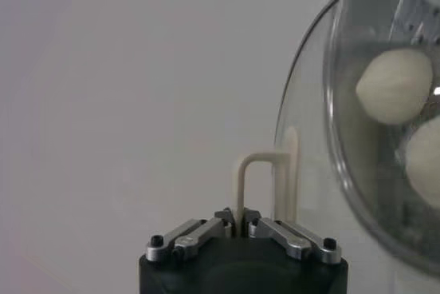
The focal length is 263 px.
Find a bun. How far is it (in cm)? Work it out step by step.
Pixel: (395, 84)
Edges: (366, 69), (426, 100)
Apparent size = sqrt((426 - 366)^2 + (100 - 69)^2) = 68 px
Real size: about 6.1 cm
Distance from the camera = focal length * real size / apparent size = 263 * 6.1 / 68 = 23.6 cm
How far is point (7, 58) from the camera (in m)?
0.472
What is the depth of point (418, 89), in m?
0.238
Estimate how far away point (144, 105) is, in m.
0.485
